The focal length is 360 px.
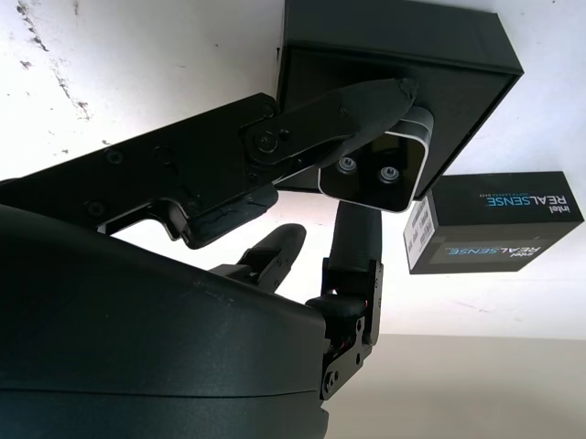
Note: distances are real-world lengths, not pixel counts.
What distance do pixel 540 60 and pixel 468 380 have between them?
96.8 cm

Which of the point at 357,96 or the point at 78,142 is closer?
the point at 357,96

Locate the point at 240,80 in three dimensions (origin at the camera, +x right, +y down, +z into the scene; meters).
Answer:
(-0.030, -0.069, 0.176)

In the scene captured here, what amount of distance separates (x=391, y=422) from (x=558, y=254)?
27.17 inches

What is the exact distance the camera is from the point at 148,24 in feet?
0.50

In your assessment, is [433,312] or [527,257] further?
[433,312]

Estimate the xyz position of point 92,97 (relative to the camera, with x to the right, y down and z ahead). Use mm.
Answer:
(-108, -64, 186)

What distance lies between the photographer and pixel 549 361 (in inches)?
37.68

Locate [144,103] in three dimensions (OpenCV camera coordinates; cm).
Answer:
(-8.3, -6.2, 19.0)

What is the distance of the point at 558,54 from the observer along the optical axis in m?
0.16

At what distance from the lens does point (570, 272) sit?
0.41 m

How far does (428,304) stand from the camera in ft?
1.69

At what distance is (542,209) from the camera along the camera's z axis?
0.23 metres

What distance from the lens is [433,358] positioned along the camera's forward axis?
95.4 cm

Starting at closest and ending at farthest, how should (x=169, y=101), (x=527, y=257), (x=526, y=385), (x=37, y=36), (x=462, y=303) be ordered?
(x=37, y=36) < (x=169, y=101) < (x=527, y=257) < (x=462, y=303) < (x=526, y=385)

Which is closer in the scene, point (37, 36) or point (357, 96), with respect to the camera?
point (357, 96)

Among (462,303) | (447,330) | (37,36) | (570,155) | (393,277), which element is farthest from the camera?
(447,330)

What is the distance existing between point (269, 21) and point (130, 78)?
7.6 centimetres

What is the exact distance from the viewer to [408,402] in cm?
89.9

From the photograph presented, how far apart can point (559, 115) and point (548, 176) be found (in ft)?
0.18

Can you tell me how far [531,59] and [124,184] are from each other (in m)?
0.18

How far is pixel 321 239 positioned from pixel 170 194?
0.26 metres

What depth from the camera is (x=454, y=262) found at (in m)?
0.28
